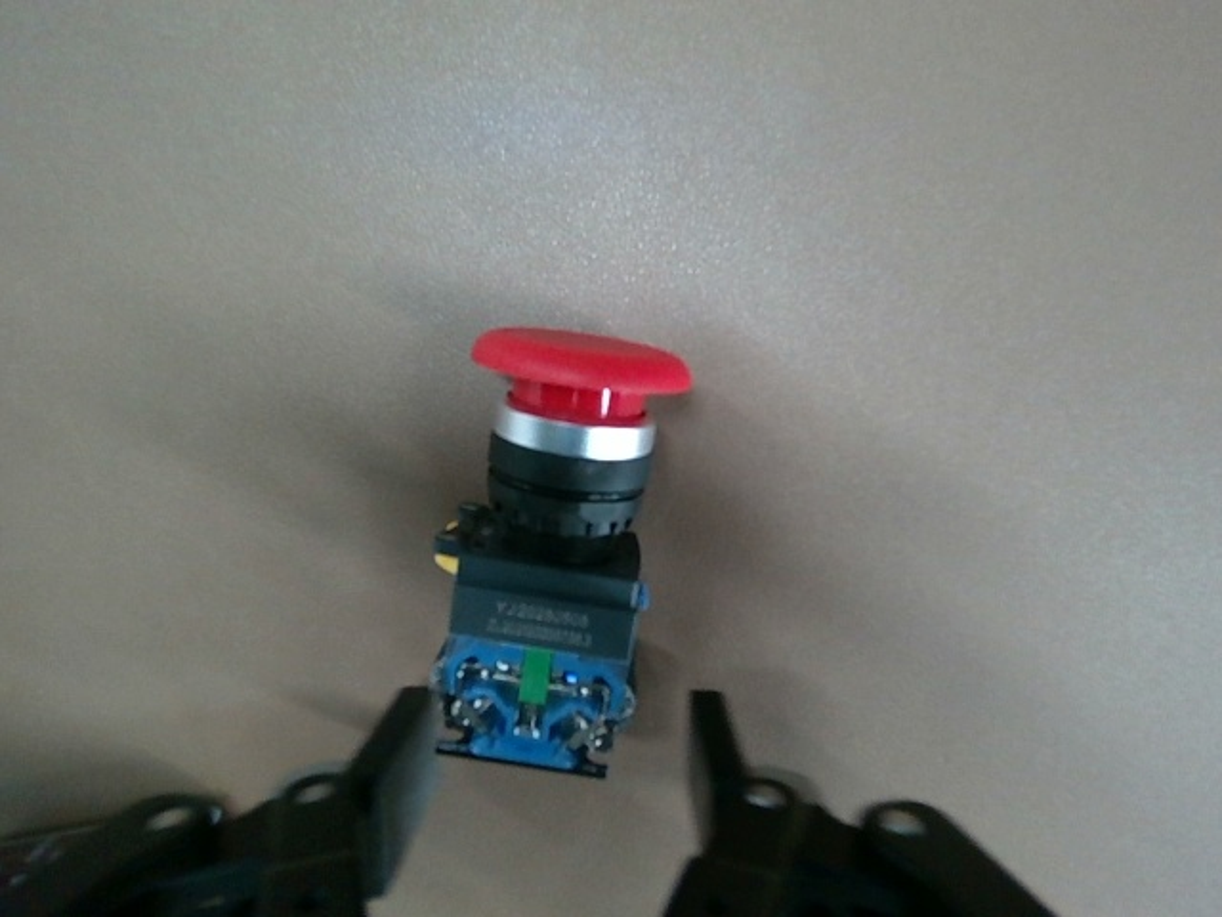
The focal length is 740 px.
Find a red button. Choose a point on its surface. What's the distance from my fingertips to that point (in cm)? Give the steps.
Where the fingertips would meet: at (567, 730), depth ≈ 16.4 cm
Red button: at (575, 377), depth ≈ 12.0 cm
Forward = object depth - fingertip depth = 12.0 - 16.4 = -4.4 cm
Right of the fingertips ≈ 0.4 cm
Down from the fingertips ≈ -7.3 cm
Total distance = √(forward² + right² + down²) = √((-4.4)² + 0.4² + (-7.3)²) = 8.5 cm
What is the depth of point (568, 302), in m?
0.15
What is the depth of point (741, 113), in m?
0.14
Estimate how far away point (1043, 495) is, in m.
0.15
